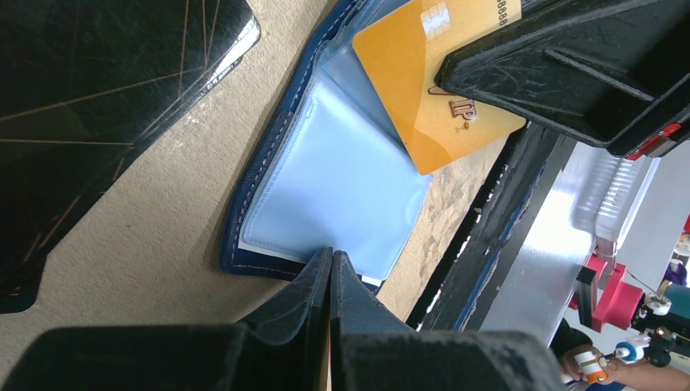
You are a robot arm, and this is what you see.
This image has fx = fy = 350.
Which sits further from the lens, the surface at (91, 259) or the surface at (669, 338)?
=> the surface at (669, 338)
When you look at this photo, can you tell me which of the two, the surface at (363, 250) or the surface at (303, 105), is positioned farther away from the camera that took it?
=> the surface at (363, 250)
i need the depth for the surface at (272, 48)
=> approx. 0.111 meters
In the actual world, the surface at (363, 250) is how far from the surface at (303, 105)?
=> approx. 0.077 meters
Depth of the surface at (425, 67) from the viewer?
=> approx. 0.126 meters
